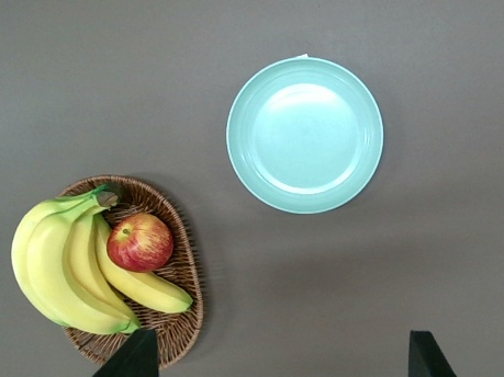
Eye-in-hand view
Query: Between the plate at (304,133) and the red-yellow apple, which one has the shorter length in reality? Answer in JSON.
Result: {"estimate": "red-yellow apple"}
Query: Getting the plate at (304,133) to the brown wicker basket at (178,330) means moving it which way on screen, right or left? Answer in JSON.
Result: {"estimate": "left"}
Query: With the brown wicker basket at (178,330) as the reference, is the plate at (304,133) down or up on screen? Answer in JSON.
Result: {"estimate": "up"}
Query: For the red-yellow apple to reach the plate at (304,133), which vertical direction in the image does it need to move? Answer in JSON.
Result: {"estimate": "up"}
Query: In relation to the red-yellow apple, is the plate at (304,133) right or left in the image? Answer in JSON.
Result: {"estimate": "right"}
